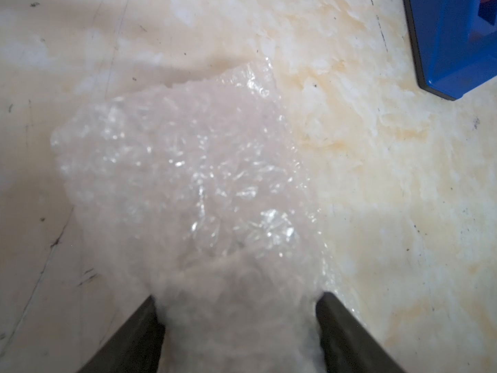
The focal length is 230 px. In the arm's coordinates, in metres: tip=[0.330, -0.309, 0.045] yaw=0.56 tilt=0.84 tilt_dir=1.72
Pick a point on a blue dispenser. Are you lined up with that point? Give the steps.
Blue dispenser: pixel (463, 50)
Where the gripper would land if lowered vertically: (214, 291)
Error right in the picture: about 0.222 m
Error up in the picture: about 0.187 m
Picture right, in the arm's axes = (cos(yaw), sin(yaw)) = (cos(0.56), sin(0.56)) = (0.847, 0.531)
Picture up, in the arm's axes = (-sin(yaw), cos(yaw)) = (-0.531, 0.847)
Move = error right * picture right + error up * picture up = 0.222 * (0.847, 0.531) + 0.187 * (-0.531, 0.847) = (0.089, 0.276) m
New position = tip + move = (0.330, -0.309) + (0.089, 0.276) = (0.419, -0.033) m
Distance to move = sqrt(0.089^2 + 0.276^2) = 0.290 m
Lined up (within 0.02 m)? 0.290 >= 0.02, so no
